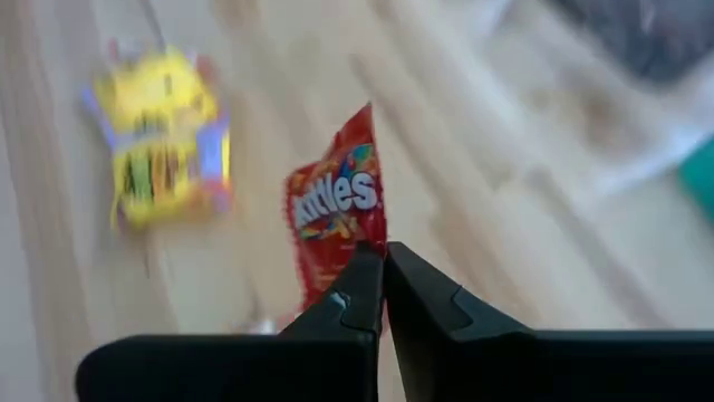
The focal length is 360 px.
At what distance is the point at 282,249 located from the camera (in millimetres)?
229

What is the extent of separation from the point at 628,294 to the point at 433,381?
0.225 meters

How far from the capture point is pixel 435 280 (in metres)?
0.079

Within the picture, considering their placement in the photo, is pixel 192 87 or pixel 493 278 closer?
pixel 493 278

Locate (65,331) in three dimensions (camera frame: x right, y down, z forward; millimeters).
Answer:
(-163, 74, 204)

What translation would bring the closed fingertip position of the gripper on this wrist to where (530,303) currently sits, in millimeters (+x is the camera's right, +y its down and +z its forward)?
(97, 44, 111)

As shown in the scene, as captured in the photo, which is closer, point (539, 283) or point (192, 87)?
point (539, 283)

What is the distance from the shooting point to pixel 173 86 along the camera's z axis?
26.7cm

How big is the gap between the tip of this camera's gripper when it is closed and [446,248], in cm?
13.4

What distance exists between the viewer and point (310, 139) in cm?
26.6

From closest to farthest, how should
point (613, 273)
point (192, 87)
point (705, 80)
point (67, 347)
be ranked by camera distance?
1. point (67, 347)
2. point (613, 273)
3. point (192, 87)
4. point (705, 80)

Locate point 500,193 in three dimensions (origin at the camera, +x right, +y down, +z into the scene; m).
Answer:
(0.102, -0.004, 0.252)

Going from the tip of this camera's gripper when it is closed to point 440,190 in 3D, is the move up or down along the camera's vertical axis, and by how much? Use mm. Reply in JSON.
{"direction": "up", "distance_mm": 25}

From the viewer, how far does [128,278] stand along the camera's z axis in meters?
0.218

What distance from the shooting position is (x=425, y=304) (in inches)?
2.71

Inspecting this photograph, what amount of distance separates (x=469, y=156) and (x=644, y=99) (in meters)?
0.165

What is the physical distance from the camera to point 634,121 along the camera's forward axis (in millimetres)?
285

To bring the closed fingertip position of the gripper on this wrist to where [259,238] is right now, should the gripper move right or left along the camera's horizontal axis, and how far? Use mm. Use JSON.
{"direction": "left", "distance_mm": 71}

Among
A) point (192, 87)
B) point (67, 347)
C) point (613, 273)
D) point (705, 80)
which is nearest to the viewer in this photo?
point (67, 347)

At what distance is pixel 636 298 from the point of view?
0.224 meters

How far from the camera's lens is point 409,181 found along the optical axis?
254 mm

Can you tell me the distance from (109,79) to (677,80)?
0.451 meters

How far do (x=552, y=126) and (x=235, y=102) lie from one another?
244mm

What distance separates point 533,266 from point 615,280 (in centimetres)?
5.2

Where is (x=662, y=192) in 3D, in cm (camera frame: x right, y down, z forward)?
(22.1, -0.5, 25.7)
